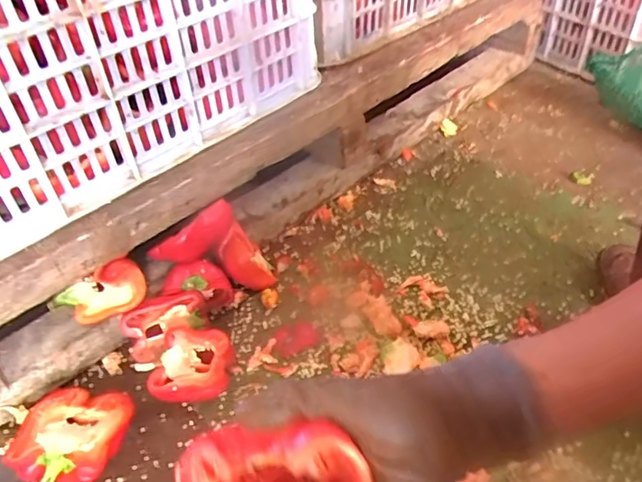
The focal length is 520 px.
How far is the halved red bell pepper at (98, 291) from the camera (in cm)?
55.8
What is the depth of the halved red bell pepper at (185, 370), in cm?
53.4
